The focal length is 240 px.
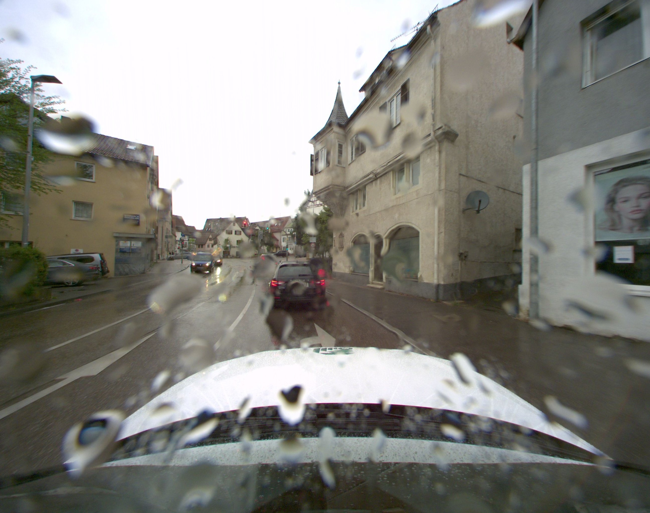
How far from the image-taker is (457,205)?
835 centimetres

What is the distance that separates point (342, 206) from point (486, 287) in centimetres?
900

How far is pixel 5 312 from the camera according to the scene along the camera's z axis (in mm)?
6840

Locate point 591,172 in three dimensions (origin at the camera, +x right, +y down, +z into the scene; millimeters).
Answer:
(5241, -1619, 4861)

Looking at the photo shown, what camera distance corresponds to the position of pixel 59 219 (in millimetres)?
16692

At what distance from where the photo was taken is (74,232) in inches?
675

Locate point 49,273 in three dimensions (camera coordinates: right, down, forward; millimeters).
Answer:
(-9923, 639, 8603)

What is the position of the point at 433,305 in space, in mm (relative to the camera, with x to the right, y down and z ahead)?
(3240, 1551, 7561)

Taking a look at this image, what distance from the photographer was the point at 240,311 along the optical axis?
6811 millimetres

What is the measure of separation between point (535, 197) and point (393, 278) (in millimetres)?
5912

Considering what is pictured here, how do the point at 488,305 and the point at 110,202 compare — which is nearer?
the point at 488,305

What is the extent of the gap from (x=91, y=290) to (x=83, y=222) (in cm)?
1036

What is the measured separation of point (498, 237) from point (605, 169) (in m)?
5.31

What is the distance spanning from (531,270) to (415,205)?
4659mm

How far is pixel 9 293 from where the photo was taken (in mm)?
7312

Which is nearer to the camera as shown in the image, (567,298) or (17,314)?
(567,298)

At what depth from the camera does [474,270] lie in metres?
8.80

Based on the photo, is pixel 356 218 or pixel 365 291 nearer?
pixel 365 291

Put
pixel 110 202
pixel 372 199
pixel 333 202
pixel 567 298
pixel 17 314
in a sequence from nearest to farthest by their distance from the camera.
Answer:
pixel 567 298
pixel 17 314
pixel 372 199
pixel 333 202
pixel 110 202

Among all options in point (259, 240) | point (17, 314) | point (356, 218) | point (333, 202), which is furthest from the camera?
point (259, 240)

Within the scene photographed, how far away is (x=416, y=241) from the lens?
9443mm

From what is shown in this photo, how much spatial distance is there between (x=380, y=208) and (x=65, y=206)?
2142 centimetres

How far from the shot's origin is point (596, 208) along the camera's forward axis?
477 centimetres
